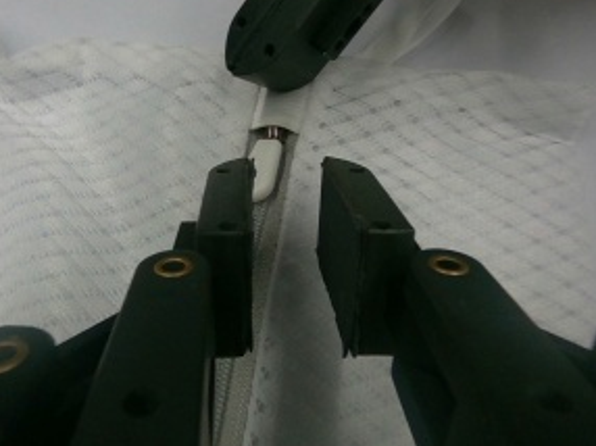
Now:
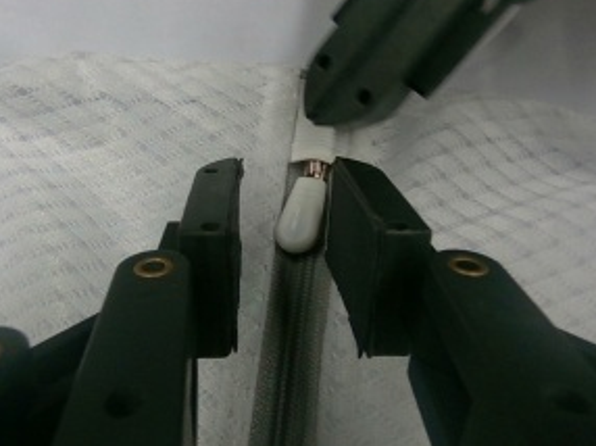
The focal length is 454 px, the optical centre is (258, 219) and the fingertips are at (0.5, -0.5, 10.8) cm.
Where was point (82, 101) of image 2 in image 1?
[83, 82]
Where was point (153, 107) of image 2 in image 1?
[144, 88]
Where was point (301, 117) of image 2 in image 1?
[261, 91]
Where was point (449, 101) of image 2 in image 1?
[400, 79]
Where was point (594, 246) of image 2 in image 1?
[530, 213]
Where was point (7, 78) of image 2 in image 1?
[20, 63]
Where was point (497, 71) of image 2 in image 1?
[450, 53]
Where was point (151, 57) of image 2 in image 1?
[141, 40]
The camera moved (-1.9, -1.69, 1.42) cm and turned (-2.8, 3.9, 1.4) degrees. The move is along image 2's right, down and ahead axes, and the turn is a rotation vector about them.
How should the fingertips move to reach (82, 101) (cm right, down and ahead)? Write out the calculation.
Same point in image 1: (83, 82)
Lens distortion: small
Without the rotation = (83, 82) rotated by (2.8, -3.9, -1.4) degrees = (39, 58)
Parallax in x = 39 - 82 = -43 px
Pixels from centre = 39 - 258 = -219 px
Depth = (focal length * move right - pixels from centre * move ahead) / parallax = (454 * (-1.9) - (-219) * 1.42) / (-43) = (-862.6 - (-310.98)) / (-43) = -551.62 / (-43) = 12.8 cm
Right of the camera = (x - centre x) * depth / focal length = (82 - 258) * 12.8 / 454 = -5.0 cm
Down from the camera = (y - centre y) * depth / focal length = (101 - 219) * 12.8 / 454 = -3.3 cm
From the fingertips = (right, down, depth) - fingertips = (-5.0, -3.3, 12.8) - (0.5, -0.5, 10.8) = (-5.5, -2.8, 2.0) cm
Would closing now pinch that exact spot? no
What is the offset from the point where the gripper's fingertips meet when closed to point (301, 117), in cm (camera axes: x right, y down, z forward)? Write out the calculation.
Same point in image 1: (261, 91)
Lens distortion: small
Without the rotation = (261, 91) rotated by (2.8, -3.9, -1.4) degrees = (226, 67)
Parallax in x = 226 - 301 = -75 px
Pixels from centre = 226 - 258 = -32 px
Depth = (focal length * move right - pixels from centre * move ahead) / parallax = (454 * (-1.9) - (-32) * 1.42) / (-75) = (-862.6 - (-45.44)) / (-75) = -817.16 / (-75) = 10.9 cm
Right of the camera = (x - centre x) * depth / focal length = (301 - 258) * 10.9 / 454 = 1.0 cm
Down from the camera = (y - centre y) * depth / focal length = (117 - 219) * 10.9 / 454 = -2.4 cm
From the fingertips = (right, down, depth) - fingertips = (1.0, -2.4, 10.9) - (0.5, -0.5, 10.8) = (0.5, -1.9, 0.1) cm
Would closing now pinch that exact spot? no
